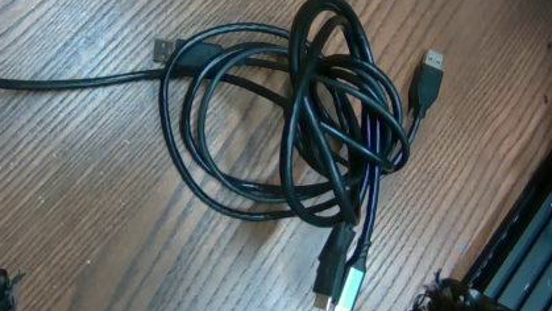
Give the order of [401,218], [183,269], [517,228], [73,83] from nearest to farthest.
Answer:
1. [73,83]
2. [183,269]
3. [401,218]
4. [517,228]

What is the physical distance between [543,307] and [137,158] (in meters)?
0.294

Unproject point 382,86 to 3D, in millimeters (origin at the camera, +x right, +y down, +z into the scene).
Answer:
(54, -36, 228)

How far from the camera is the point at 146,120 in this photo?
0.772 ft

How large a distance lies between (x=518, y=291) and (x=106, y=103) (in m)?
0.295

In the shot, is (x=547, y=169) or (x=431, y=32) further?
(x=547, y=169)

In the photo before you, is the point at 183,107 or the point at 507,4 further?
the point at 507,4

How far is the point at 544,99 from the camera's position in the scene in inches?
13.46

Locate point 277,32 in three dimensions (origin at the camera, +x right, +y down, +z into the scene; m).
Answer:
(0.000, -0.073, 0.252)

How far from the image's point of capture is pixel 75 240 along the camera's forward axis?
0.223m

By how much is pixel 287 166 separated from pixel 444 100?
189 mm

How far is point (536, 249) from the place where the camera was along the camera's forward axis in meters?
0.316

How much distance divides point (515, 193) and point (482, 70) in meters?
0.093

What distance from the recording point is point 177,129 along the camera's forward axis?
0.242 m

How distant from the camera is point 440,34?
0.306 m

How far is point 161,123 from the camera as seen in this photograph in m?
0.237

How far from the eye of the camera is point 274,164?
264 mm

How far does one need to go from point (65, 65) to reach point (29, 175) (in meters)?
0.062

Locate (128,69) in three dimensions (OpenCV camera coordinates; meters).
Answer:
(-0.083, -0.048, 0.231)

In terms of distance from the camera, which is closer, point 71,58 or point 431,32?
point 71,58

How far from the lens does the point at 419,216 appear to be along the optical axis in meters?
0.304

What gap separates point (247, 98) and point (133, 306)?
137 mm

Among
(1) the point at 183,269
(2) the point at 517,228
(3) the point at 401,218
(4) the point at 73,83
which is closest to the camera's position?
(4) the point at 73,83
